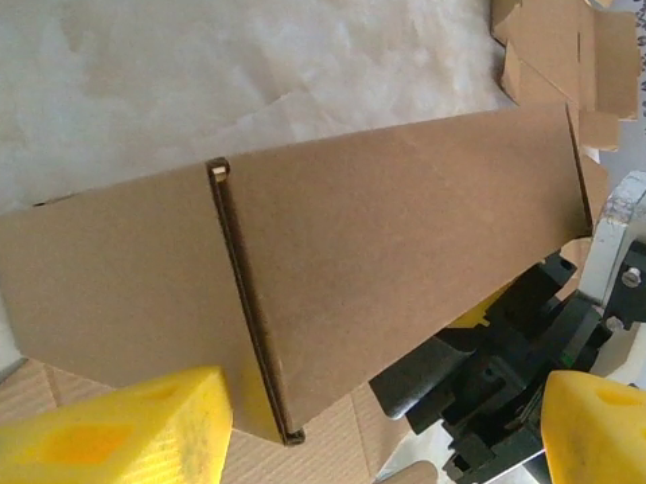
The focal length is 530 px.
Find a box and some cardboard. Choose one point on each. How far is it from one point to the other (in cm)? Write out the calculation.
Box: at (572, 53), depth ≈ 61.0 cm
Cardboard: at (294, 268), depth ≈ 9.4 cm
Difference in the image plane ≈ 29.9 cm
Depth difference = 61.0 - 9.4 = 51.6 cm
Straight-line distance = √(difference in the image plane² + depth difference²) = √(29.9² + 51.6²) = 59.6 cm
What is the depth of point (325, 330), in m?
0.097
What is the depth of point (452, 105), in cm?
41.5
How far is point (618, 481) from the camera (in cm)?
6.6
